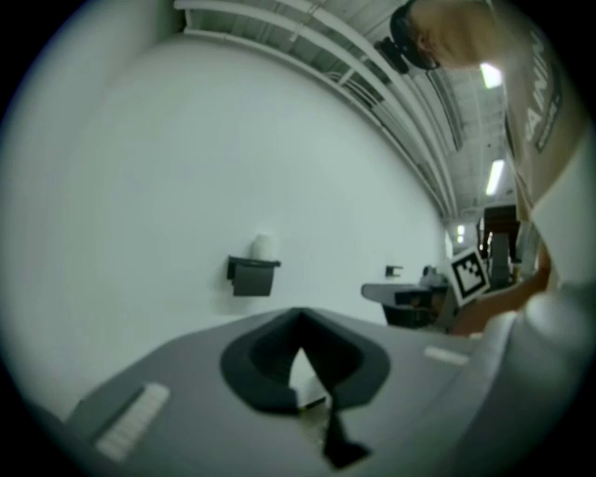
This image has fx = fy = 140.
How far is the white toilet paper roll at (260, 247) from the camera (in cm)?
50.6
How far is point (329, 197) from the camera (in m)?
0.74
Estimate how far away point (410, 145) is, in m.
1.30
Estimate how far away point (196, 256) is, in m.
0.42
